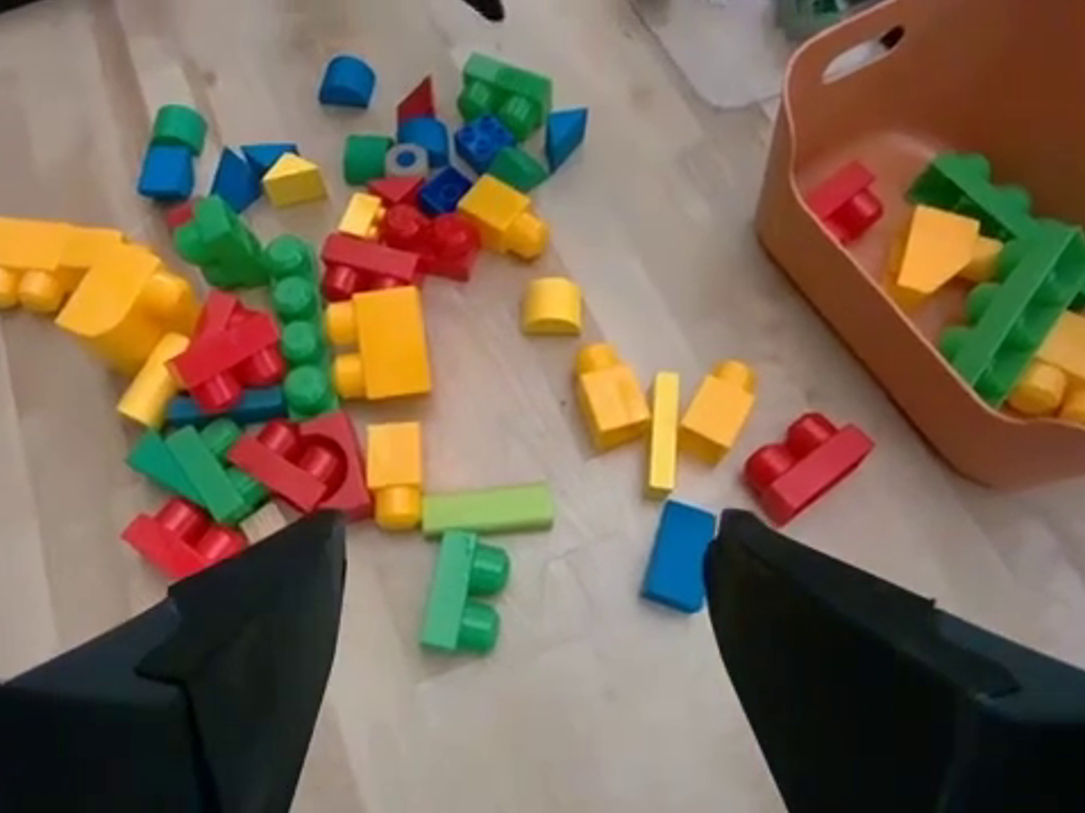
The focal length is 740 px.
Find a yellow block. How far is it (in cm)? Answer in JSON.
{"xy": [718, 412], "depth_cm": 42.2}
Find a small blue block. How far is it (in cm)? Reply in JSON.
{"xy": [350, 78], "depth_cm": 54.9}
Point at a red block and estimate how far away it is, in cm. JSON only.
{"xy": [800, 468], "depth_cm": 40.6}
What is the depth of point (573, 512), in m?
0.437
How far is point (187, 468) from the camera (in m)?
0.427
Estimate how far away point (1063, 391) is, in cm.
41.7
